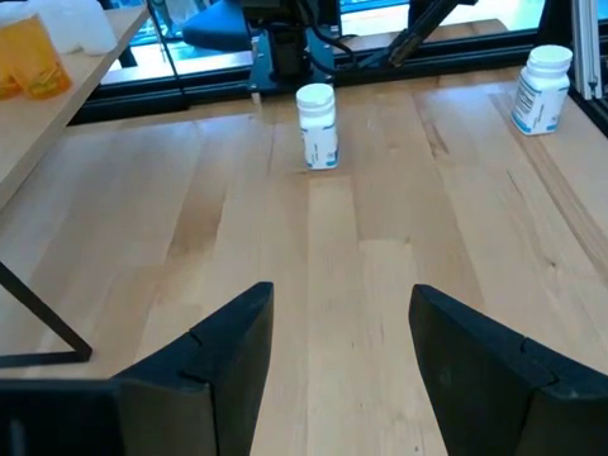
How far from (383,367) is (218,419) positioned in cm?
25.6

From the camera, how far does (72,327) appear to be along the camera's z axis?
1.186ft

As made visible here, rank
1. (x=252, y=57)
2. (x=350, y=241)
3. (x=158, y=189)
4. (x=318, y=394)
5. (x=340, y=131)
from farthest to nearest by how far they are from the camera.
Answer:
1. (x=252, y=57)
2. (x=340, y=131)
3. (x=158, y=189)
4. (x=350, y=241)
5. (x=318, y=394)

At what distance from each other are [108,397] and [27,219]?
0.542 metres

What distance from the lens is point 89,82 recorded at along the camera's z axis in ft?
1.240

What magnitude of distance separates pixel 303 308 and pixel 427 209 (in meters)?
0.160

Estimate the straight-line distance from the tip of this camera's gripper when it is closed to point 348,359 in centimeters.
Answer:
21.2

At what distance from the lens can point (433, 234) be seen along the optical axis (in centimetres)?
37.8

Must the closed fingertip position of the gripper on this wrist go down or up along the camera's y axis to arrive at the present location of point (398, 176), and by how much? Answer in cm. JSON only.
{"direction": "up", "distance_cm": 7.6}

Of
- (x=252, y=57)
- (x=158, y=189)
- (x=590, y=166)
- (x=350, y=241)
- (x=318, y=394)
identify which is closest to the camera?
(x=318, y=394)

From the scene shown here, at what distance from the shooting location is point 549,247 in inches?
13.81

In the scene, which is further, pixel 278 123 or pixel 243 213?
pixel 278 123

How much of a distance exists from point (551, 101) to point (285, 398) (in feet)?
1.324

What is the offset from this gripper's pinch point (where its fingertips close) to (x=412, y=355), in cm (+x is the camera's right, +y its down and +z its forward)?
(6.9, 7.4, 19.0)

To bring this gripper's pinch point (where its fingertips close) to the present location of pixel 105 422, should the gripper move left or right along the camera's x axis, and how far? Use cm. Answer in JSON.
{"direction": "left", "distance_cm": 2.9}

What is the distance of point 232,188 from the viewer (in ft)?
1.542

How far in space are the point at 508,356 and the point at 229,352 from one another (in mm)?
45

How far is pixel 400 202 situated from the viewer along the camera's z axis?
0.416 meters

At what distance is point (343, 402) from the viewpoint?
0.928ft

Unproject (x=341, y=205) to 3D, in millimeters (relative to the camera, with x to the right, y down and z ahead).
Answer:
(39, -23, 424)

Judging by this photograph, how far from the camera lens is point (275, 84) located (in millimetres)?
588

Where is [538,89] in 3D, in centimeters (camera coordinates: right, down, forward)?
(24.7, -14.6, 42.7)

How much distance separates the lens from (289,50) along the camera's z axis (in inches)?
22.26

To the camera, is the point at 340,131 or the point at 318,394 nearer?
the point at 318,394

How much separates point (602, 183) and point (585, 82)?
0.580ft

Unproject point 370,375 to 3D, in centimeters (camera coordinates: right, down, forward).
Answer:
(4.8, 10.6, 29.3)

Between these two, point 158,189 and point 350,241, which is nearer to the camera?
point 350,241
